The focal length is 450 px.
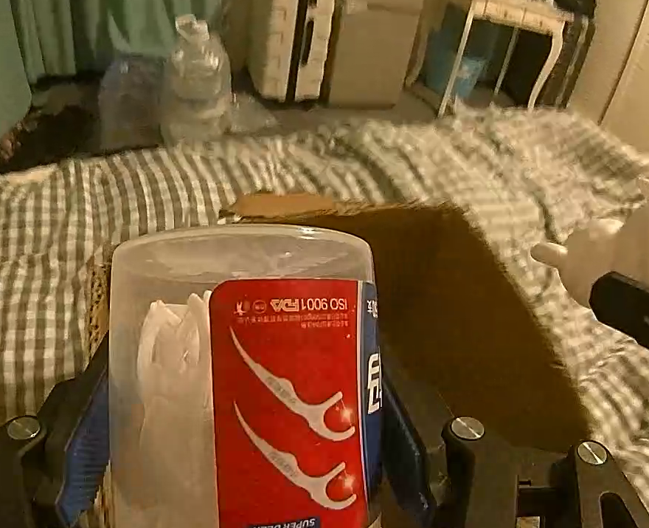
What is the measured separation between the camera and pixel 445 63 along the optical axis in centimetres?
213.8

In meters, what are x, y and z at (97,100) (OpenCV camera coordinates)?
(-0.884, -0.643, 1.554)

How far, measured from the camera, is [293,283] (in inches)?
3.24

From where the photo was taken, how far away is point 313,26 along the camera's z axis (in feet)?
5.485

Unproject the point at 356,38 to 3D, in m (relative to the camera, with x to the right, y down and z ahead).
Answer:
(0.169, -0.964, 1.805)

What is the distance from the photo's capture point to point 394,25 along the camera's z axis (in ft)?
5.985

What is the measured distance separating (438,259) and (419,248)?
19 mm

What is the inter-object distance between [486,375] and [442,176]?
30.6 cm

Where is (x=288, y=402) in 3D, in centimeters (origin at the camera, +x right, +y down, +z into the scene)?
(-0.6, 2.4, 7.6)

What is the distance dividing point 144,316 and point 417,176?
0.519 metres

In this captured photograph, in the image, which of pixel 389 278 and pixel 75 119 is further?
pixel 75 119

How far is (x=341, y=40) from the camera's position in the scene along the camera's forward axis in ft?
5.844

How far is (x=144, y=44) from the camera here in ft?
5.614

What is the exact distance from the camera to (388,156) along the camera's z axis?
0.584 metres

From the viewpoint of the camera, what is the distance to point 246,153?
57.0cm

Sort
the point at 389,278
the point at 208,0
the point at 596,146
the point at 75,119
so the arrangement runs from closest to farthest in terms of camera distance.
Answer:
the point at 389,278
the point at 596,146
the point at 75,119
the point at 208,0

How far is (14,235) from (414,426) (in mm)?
472

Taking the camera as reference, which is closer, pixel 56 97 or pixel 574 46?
pixel 56 97

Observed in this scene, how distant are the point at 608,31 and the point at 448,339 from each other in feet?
9.024

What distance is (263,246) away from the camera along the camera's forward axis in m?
0.087

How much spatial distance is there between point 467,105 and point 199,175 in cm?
216.5

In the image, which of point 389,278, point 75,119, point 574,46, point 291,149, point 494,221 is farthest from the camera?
point 574,46

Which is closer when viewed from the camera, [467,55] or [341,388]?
[341,388]
